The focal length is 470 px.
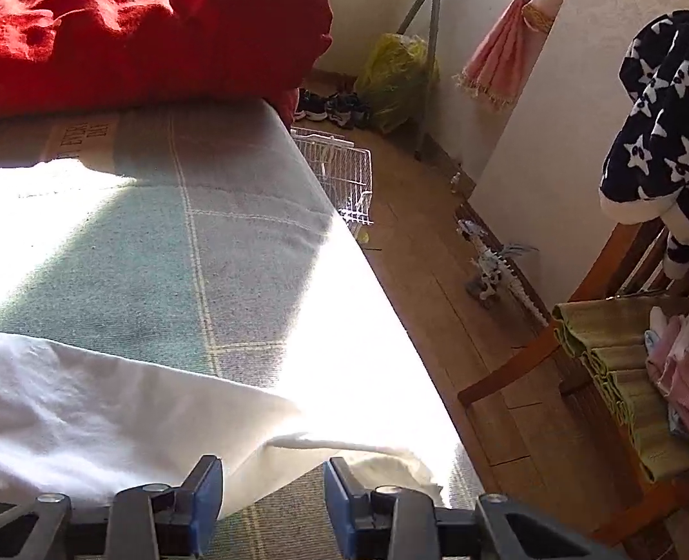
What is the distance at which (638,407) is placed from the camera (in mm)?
558

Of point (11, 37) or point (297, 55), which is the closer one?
point (11, 37)

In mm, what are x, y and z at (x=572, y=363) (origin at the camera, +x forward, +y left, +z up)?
(1218, -639, -205)

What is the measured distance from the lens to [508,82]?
4.963ft

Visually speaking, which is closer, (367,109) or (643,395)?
(643,395)

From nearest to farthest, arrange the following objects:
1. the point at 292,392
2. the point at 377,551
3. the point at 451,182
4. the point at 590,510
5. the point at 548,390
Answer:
the point at 377,551 < the point at 292,392 < the point at 590,510 < the point at 548,390 < the point at 451,182

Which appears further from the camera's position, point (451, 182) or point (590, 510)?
point (451, 182)

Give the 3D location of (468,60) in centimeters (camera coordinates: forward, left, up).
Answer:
(174.4, -51.2, 88.6)

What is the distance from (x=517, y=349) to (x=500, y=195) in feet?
1.760

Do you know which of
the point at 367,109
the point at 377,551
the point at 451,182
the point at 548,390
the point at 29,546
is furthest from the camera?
the point at 367,109

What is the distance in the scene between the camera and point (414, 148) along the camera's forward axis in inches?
79.38

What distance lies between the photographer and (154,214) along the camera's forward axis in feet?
1.227

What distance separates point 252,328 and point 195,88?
364 millimetres

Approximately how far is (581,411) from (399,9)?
200.0 cm

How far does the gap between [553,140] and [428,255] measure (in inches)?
20.89

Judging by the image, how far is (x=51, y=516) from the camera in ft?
0.223

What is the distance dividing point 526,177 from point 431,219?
0.363m

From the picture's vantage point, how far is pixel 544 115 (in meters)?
1.319

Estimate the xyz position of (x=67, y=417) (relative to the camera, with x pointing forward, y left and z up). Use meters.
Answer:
(0.224, 0.151, -0.072)

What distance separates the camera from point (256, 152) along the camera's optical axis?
522 millimetres

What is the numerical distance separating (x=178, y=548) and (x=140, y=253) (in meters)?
0.288

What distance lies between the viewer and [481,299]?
135.1cm

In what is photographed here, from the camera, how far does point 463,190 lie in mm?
1792
